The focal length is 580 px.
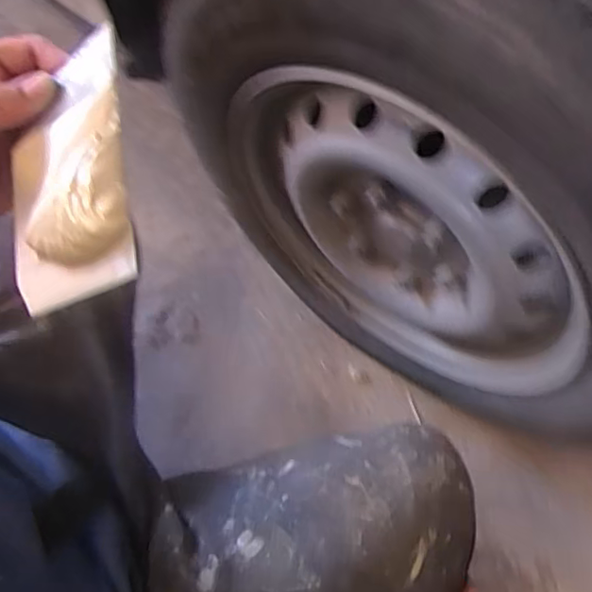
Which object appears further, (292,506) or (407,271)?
(407,271)

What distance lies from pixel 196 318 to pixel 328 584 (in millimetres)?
529

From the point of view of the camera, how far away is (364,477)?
0.552m

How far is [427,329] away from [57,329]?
431 mm

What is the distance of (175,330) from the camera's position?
3.068 ft

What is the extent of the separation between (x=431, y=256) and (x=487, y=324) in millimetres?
95

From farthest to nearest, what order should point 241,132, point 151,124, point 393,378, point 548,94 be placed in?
1. point 151,124
2. point 393,378
3. point 241,132
4. point 548,94

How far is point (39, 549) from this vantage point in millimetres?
386

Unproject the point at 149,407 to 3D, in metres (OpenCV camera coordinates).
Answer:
(-0.222, 0.169, 0.883)

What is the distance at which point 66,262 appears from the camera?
0.894 feet

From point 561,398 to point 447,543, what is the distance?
186 mm

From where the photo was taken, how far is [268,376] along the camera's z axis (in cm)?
92.5

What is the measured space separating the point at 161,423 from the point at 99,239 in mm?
656

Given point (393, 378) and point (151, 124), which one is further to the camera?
point (151, 124)

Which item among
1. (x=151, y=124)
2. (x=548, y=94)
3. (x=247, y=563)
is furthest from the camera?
(x=151, y=124)

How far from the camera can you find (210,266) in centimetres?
95.9

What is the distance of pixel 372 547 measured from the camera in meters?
0.515

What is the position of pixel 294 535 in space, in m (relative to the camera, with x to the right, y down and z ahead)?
(-0.002, 0.213, 0.517)

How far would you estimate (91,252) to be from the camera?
267mm

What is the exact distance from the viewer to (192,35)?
57.3 centimetres

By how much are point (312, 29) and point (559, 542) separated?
2.627 feet

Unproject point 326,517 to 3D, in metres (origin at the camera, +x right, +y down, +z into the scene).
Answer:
(0.027, 0.201, 0.527)

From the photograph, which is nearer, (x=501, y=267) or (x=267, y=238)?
(x=501, y=267)
